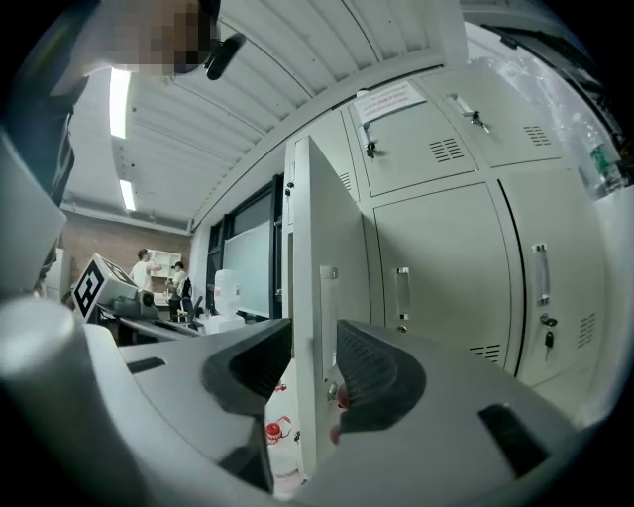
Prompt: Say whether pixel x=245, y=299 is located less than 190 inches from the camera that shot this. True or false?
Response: True.

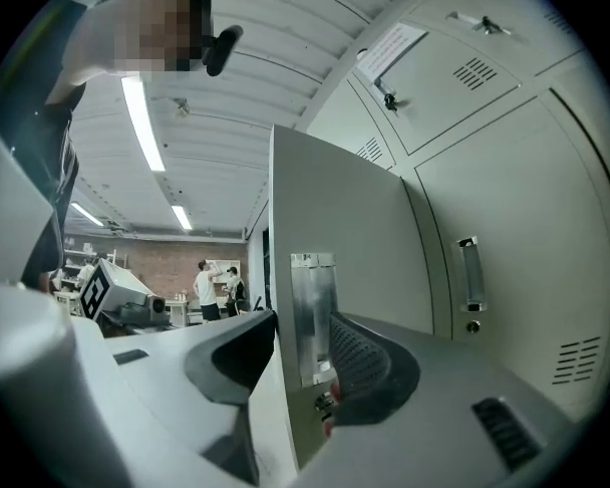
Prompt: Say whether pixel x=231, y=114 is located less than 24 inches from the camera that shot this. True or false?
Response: False.

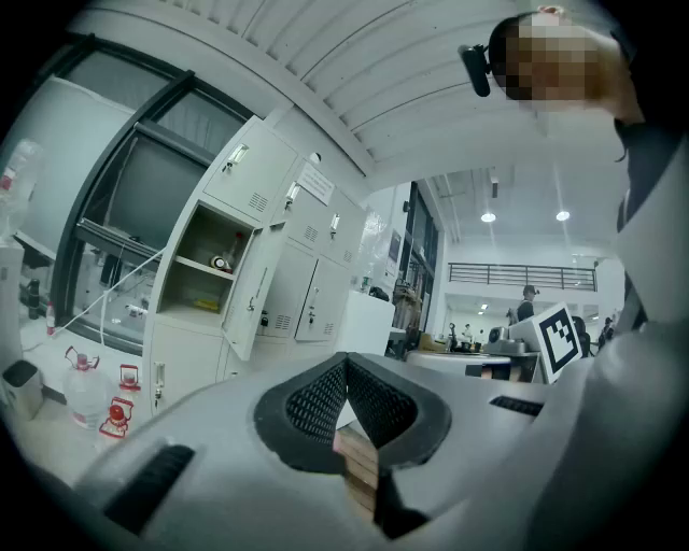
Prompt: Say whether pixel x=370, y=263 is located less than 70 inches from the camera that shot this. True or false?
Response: True.

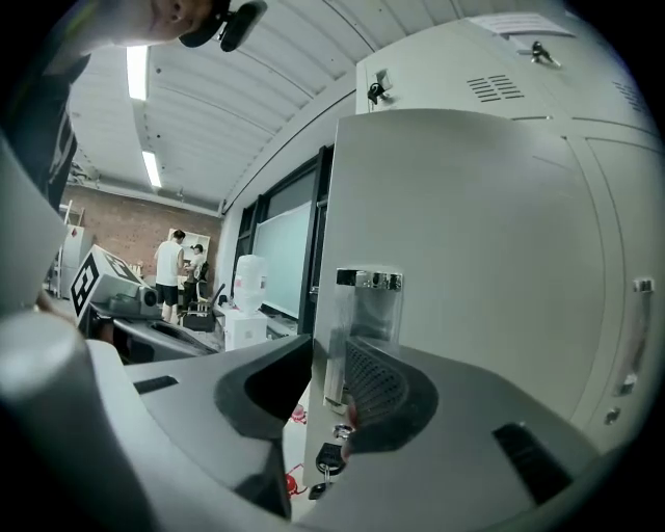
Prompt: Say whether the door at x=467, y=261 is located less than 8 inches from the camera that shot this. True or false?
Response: True.

